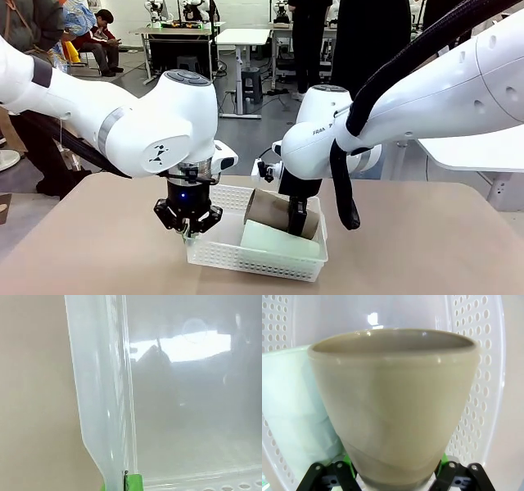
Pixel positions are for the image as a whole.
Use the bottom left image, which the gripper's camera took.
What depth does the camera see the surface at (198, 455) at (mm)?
~230 mm
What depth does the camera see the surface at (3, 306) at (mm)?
~202 mm
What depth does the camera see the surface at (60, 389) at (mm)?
~216 mm
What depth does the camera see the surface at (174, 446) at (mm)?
~227 mm
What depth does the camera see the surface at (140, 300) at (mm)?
~203 mm
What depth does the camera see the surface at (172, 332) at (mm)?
~208 mm
